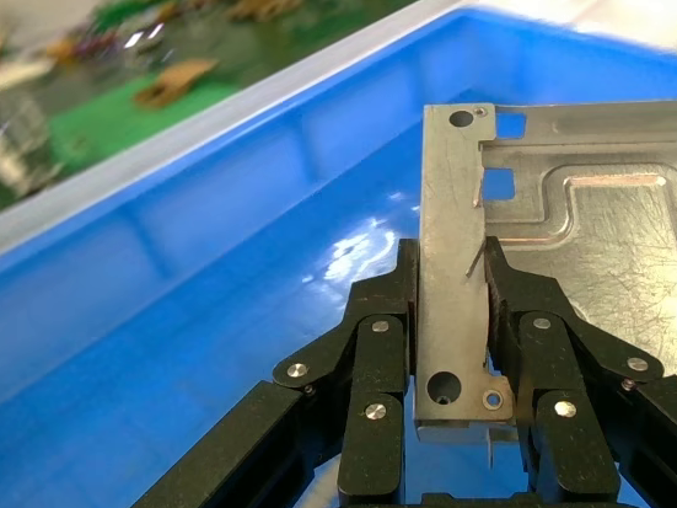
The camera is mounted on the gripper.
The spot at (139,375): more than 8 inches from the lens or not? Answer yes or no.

yes

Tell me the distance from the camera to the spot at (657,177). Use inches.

7.1 inches

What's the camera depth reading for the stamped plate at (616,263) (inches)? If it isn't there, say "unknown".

6.6 inches

